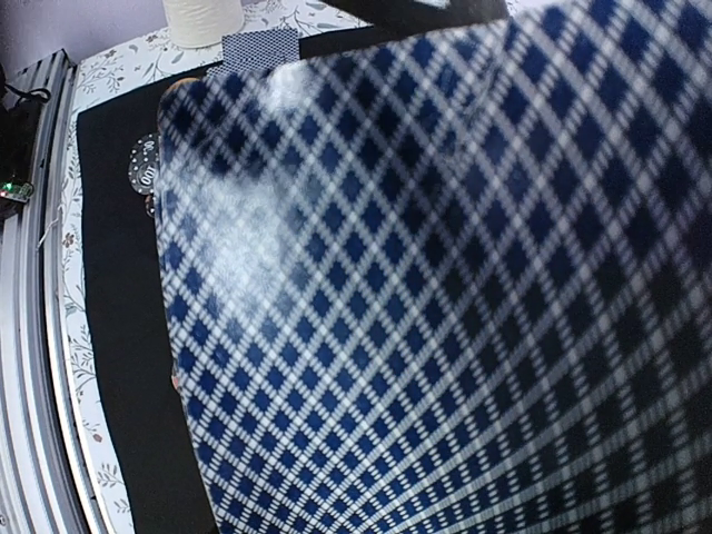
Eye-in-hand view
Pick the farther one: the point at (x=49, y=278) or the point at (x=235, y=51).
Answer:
The point at (x=235, y=51)
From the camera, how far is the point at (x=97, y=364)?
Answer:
24.1cm
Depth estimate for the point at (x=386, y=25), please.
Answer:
7.5cm
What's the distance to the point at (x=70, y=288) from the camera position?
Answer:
26.4cm
